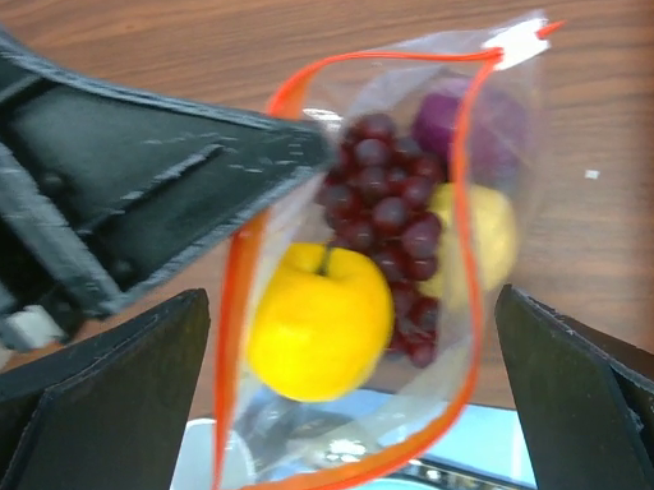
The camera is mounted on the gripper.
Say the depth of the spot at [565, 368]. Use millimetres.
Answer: The depth is 99 mm.
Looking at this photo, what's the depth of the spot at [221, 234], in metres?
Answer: I'd estimate 0.152 m.
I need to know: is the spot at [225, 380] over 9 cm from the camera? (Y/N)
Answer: Y
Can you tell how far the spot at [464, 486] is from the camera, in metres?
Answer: Looks like 0.354 m.
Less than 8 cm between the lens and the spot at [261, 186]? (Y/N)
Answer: N
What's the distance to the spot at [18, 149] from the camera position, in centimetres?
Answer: That's 13.7 cm.
